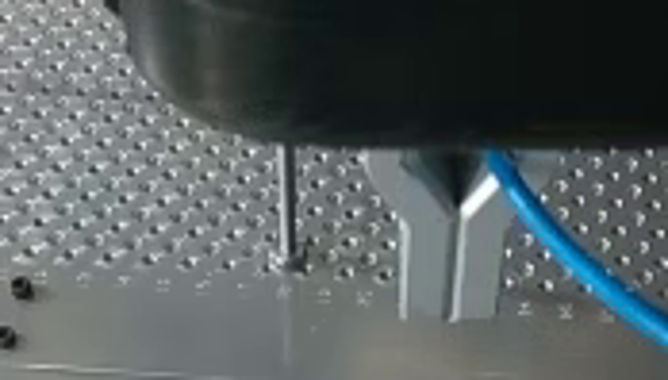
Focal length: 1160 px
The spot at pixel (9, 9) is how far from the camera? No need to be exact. It's 73 centimetres away.
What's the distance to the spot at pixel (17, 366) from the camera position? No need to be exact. Its depth is about 55 centimetres.
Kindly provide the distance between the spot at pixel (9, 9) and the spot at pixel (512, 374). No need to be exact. 39 centimetres
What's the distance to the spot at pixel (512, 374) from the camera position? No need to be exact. Approximately 55 centimetres.
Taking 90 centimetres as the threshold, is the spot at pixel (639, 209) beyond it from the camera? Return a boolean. False
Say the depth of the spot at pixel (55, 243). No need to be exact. I'd estimate 60 centimetres.
